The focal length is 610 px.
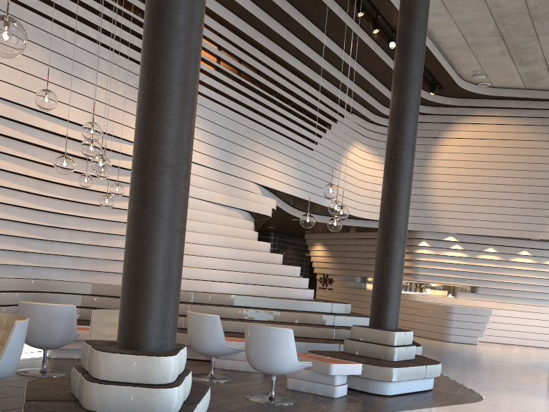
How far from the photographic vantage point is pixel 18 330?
4.48m

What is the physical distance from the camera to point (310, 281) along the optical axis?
2005 centimetres

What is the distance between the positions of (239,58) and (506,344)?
10265 mm

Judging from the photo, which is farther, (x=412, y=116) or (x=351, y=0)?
(x=351, y=0)

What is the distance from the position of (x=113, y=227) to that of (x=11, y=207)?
1.52 metres

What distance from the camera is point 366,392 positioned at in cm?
687

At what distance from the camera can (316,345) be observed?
844 cm

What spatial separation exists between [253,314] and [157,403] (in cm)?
551

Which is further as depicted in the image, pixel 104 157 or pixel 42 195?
pixel 42 195

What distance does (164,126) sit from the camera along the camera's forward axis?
3929 millimetres

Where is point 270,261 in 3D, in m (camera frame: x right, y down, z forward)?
(-0.06, 0.92, 10.10)

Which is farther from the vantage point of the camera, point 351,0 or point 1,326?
point 351,0

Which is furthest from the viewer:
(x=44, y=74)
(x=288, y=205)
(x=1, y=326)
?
(x=288, y=205)

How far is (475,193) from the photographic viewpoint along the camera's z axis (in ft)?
49.5

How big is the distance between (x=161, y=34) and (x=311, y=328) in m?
5.81

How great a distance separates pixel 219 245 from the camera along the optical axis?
31.9ft

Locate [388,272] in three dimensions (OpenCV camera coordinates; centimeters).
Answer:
(143, 82, 761)

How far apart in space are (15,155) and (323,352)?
4.30 metres

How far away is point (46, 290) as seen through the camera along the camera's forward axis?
27.7 feet

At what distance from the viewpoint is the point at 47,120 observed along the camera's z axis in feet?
24.6

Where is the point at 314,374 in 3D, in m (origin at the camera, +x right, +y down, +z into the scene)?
(0.44, 1.85, 6.57)

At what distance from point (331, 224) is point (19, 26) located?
4410 millimetres

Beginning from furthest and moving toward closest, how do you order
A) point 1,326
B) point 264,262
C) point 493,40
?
point 493,40 > point 264,262 > point 1,326
